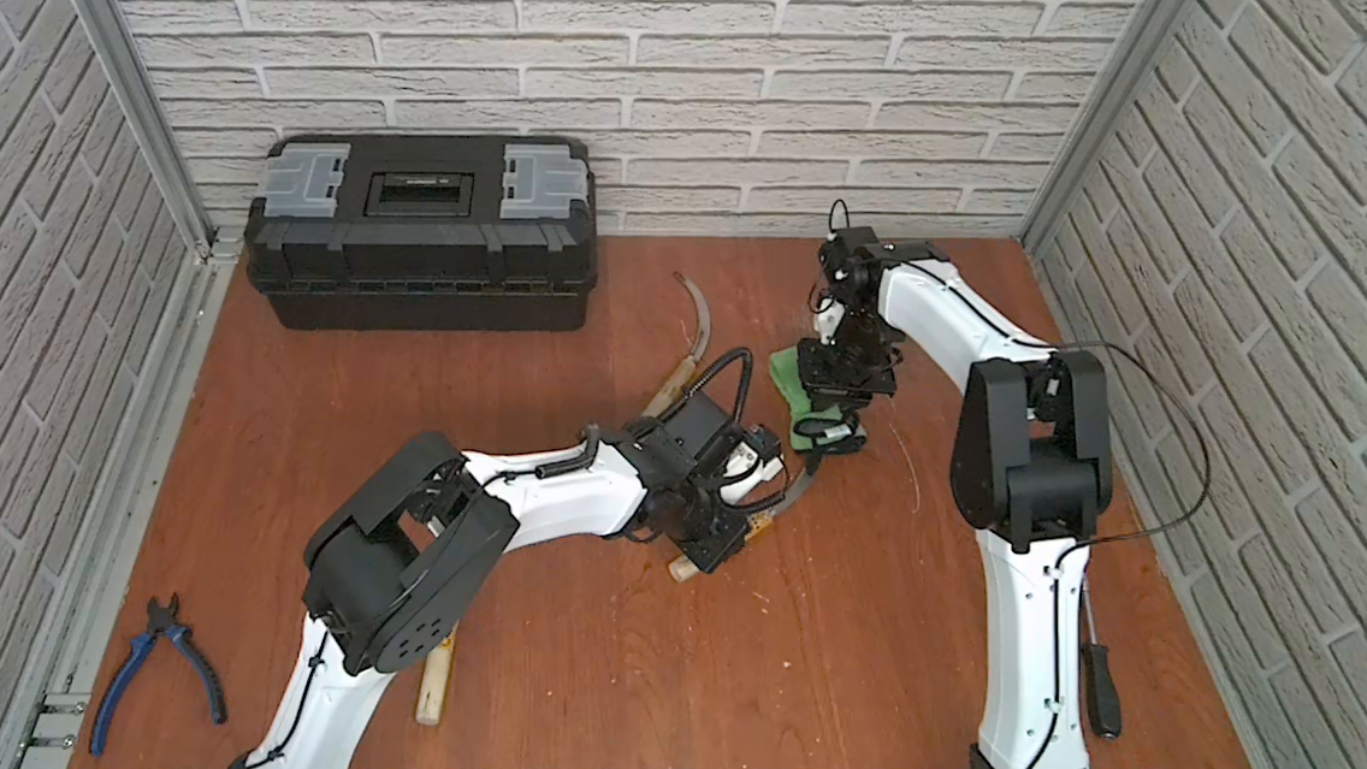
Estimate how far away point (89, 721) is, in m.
0.823
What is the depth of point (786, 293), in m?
1.175
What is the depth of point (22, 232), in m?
0.866
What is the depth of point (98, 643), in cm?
89.4
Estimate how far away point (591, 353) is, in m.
1.109
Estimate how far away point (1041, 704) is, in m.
0.645
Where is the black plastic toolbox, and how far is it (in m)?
(347, 230), 0.997 m
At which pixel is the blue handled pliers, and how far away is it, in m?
(164, 621), 0.876 m
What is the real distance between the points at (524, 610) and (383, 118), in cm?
63.7
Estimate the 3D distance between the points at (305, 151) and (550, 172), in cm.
30.7
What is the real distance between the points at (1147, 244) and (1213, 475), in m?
0.276
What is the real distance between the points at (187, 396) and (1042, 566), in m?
0.939
